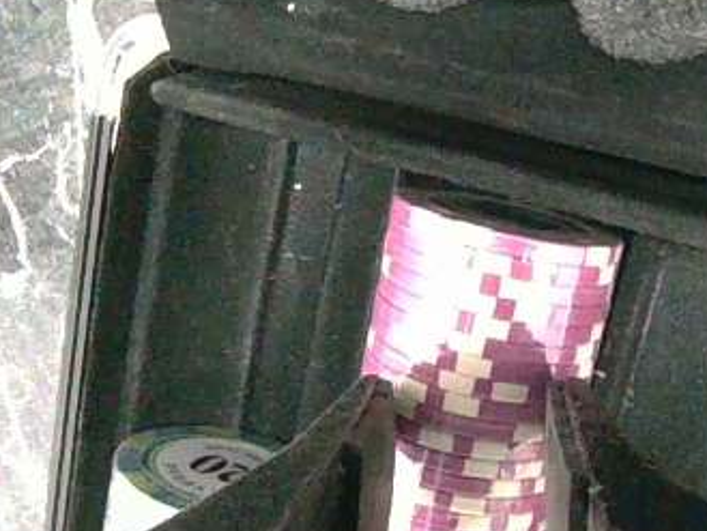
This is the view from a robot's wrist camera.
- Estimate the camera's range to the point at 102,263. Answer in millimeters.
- 183 mm
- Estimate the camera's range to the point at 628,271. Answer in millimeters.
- 155 mm
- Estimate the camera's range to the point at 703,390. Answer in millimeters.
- 170 mm
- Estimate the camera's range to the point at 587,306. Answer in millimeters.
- 146 mm
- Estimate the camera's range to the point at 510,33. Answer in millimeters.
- 139 mm
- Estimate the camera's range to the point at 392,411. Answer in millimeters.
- 135 mm
